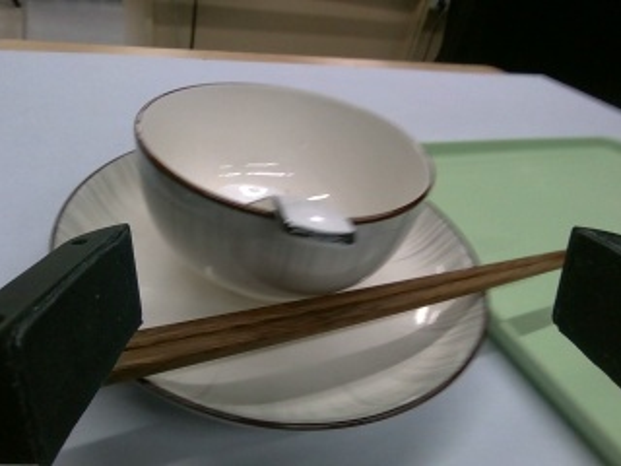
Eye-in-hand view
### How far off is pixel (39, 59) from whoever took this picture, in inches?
Pixel (39, 59) sits about 13.3 in away.

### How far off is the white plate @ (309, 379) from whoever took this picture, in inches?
The white plate @ (309, 379) sits about 6.1 in away.

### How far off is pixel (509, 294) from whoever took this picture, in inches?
Pixel (509, 294) sits about 9.8 in away.

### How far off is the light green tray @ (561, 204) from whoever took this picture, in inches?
The light green tray @ (561, 204) sits about 14.4 in away.

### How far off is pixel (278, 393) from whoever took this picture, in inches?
Pixel (278, 393) sits about 5.8 in away.

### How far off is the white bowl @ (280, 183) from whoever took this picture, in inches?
The white bowl @ (280, 183) sits about 8.1 in away.

